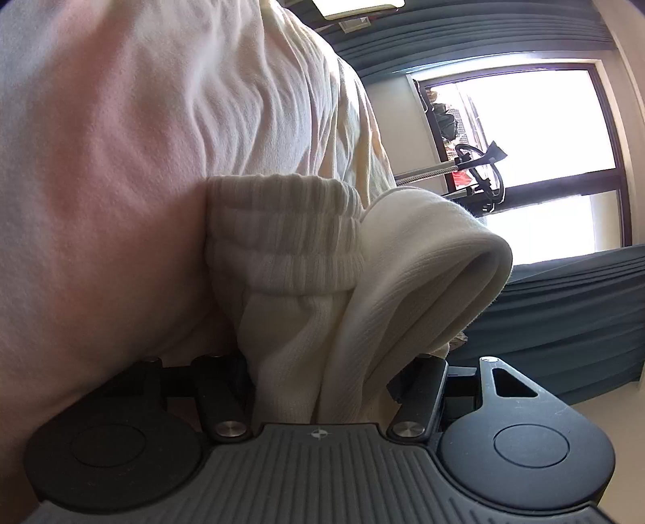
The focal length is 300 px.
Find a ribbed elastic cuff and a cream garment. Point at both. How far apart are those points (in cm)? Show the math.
Ribbed elastic cuff: pixel (285, 233), depth ≈ 8.1 cm
Cream garment: pixel (332, 293), depth ≈ 8.4 cm
Difference in the image plane ≈ 2.1 cm
Depth difference = 8.4 - 8.1 = 0.3 cm
Total distance = sqrt(difference in the image plane^2 + depth difference^2) = sqrt(2.1^2 + 0.3^2) = 2.1 cm
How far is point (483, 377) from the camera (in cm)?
7.8
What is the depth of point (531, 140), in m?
1.42
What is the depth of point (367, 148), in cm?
39.8
